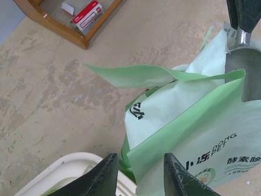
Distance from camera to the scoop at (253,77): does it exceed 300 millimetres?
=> no
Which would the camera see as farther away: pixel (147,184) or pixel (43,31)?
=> The more distant is pixel (43,31).
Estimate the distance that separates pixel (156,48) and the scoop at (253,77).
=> It comes to 291 millimetres.
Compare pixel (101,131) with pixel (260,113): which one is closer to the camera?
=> Pixel (260,113) is closest.
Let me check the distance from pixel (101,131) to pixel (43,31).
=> About 281 millimetres apart.
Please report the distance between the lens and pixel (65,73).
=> Looks like 524 millimetres.
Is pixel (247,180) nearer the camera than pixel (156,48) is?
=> yes
